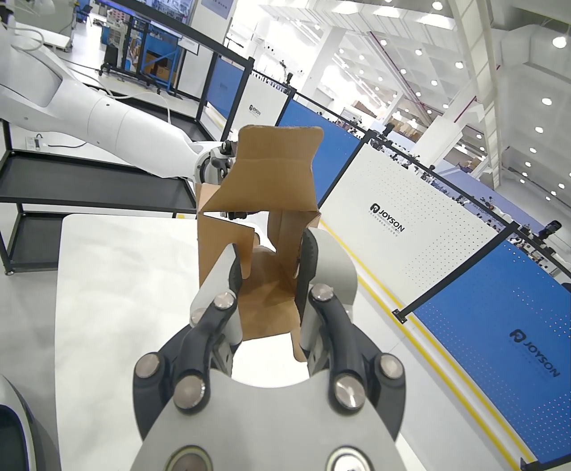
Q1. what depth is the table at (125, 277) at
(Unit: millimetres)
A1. 463

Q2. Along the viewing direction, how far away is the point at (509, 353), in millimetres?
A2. 1329

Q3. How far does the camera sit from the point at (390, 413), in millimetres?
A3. 58

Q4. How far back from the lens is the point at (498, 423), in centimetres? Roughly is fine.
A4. 129

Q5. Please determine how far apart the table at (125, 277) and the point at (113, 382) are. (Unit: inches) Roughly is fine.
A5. 8

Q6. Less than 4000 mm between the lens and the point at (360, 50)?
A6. no

